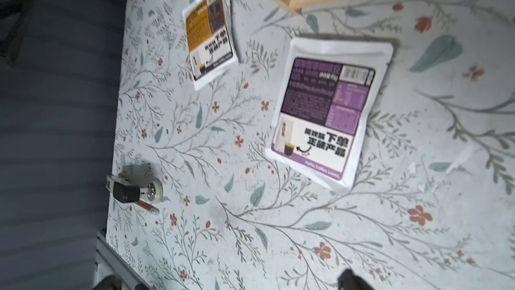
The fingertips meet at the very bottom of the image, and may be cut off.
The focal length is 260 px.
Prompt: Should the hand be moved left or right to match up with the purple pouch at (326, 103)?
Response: right

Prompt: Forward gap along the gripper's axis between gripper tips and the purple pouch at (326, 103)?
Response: 0.170m

